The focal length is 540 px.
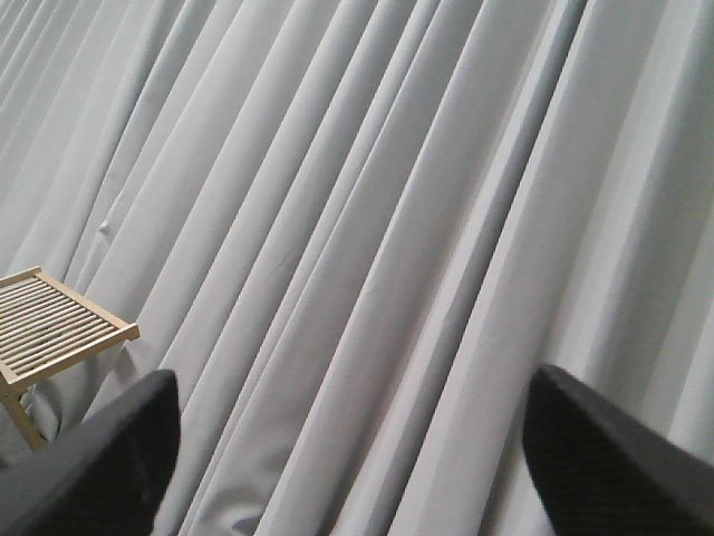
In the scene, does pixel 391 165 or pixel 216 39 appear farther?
pixel 216 39

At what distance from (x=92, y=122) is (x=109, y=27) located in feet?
0.910

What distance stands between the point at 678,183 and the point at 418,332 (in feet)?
1.183

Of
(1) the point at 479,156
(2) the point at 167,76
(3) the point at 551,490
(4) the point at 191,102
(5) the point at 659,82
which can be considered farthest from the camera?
(2) the point at 167,76

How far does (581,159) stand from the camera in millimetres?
656

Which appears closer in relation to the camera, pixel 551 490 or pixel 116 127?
pixel 551 490

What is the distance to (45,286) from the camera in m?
1.150

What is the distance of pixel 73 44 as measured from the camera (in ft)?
4.849

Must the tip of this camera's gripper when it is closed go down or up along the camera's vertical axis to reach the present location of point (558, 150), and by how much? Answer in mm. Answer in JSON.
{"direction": "up", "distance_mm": 158}

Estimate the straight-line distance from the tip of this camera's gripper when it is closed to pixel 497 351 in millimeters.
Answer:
549

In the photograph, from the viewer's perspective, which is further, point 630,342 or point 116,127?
point 116,127

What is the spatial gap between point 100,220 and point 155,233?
24.5cm

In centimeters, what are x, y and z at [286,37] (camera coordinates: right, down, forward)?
(-13.4, -39.1, 98.1)

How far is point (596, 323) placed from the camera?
589mm

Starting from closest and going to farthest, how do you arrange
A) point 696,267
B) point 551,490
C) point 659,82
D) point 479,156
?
point 551,490
point 696,267
point 659,82
point 479,156

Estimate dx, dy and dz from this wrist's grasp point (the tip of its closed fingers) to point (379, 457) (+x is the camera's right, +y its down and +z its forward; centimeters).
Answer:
(2.2, 21.6, 56.0)

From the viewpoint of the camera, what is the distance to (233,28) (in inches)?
42.09

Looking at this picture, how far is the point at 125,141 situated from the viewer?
3.962ft

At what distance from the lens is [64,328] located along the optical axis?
961 millimetres

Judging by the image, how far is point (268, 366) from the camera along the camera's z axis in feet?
2.589

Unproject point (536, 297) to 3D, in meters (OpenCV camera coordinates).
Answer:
(0.206, 0.048, 0.646)

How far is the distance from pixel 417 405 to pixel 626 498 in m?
0.609

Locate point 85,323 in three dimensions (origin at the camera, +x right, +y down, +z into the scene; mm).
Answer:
(-489, 118, 977)

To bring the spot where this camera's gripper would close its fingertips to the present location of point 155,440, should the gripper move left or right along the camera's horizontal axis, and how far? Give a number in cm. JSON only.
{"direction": "left", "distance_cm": 3.8}

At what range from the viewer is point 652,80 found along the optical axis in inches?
25.40

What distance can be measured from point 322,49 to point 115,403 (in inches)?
35.70

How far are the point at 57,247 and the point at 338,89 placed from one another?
2.585ft
